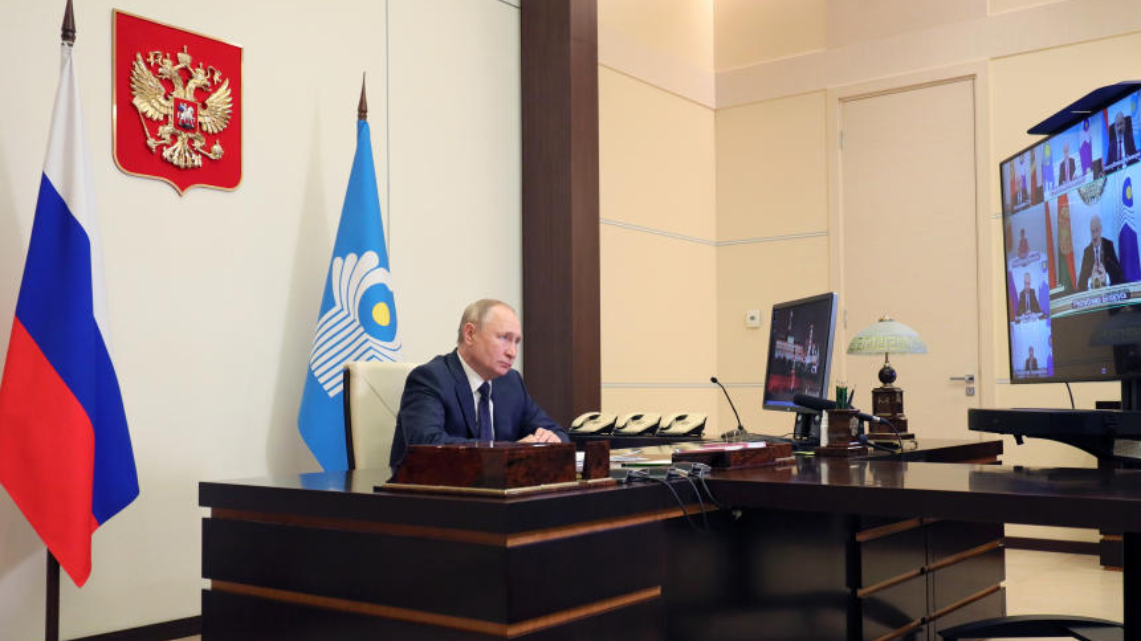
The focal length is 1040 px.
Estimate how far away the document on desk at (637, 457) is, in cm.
256.4
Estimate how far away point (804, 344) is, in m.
3.328
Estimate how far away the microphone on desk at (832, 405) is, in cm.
293.8
